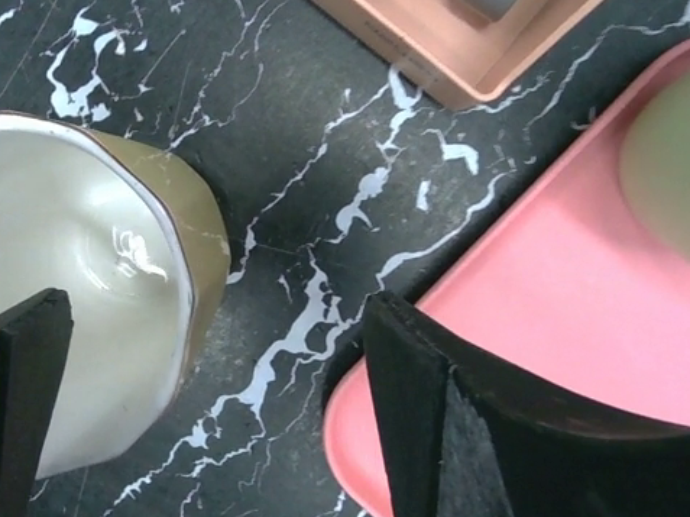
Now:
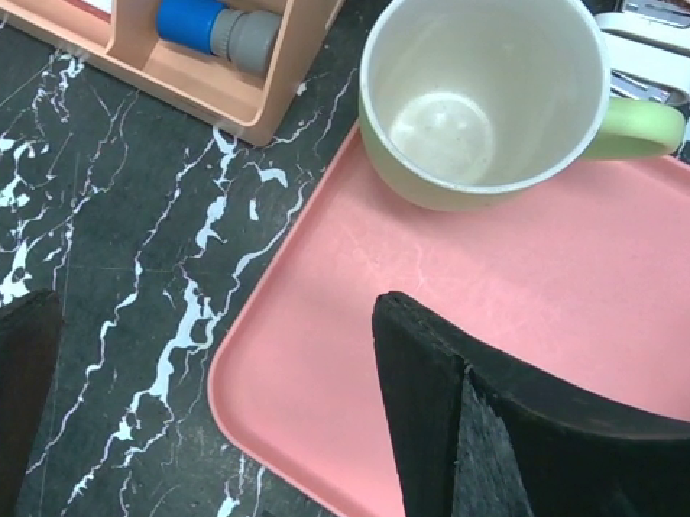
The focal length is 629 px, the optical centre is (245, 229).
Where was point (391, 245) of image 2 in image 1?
[598, 282]
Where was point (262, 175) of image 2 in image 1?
[445, 151]
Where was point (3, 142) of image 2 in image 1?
[80, 22]
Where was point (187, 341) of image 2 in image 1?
[299, 345]
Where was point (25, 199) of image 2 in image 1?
[103, 112]
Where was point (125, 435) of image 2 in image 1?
[198, 441]
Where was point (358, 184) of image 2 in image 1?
[578, 194]
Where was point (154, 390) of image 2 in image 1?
[244, 396]
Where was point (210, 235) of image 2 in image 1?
[357, 217]
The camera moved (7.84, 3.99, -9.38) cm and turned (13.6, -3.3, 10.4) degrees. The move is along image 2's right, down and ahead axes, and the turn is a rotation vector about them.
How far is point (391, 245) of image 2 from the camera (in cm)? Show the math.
Match in image 1: (598, 282)
Lens distortion: small
With the camera's turn undone = (598, 282) rotated by (-13.6, 3.3, -10.4) degrees = (680, 368)
Parallax in x = 680 - 391 = 289 px
Pixels from centre = 680 - 245 = 435 px
Depth = (focal length * move right - pixels from centre * move ahead) / parallax = (629 * 7.84 - 435 * (-9.38)) / 289 = (4931.36 - (-4080.3)) / 289 = 9011.66 / 289 = 31.2 cm
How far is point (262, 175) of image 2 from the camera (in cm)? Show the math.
Match in image 1: (445, 151)
Lens distortion: small
With the camera's turn undone = (445, 151) rotated by (-13.6, 3.3, -10.4) degrees = (480, 261)
Parallax in x = 480 - 262 = 218 px
Pixels from centre = 480 - 245 = 235 px
Depth = (focal length * move right - pixels from centre * move ahead) / parallax = (629 * 7.84 - 235 * (-9.38)) / 218 = (4931.36 - (-2204.3)) / 218 = 7135.66 / 218 = 32.7 cm
